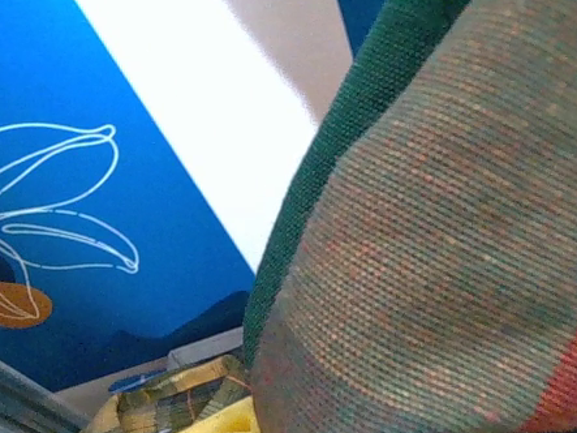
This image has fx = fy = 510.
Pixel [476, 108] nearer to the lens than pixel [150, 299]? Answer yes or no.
Yes
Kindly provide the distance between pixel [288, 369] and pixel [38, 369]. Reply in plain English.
Looks like 19.5 inches.
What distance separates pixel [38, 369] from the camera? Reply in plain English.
Maybe 18.8 inches.
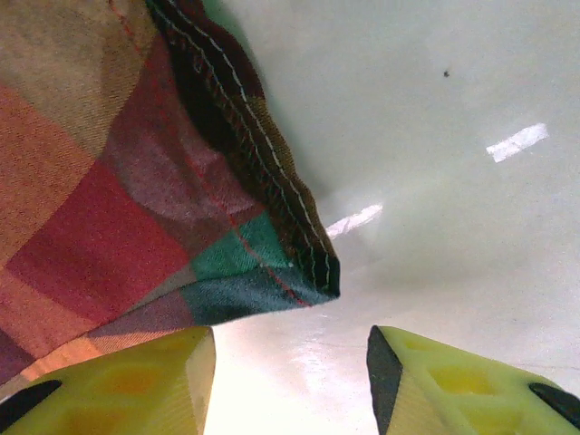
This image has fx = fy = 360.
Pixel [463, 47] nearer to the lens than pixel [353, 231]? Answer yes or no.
Yes
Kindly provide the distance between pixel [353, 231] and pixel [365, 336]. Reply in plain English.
Looks like 1.7 inches.
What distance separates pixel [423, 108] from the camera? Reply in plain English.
Maybe 2.8 inches.
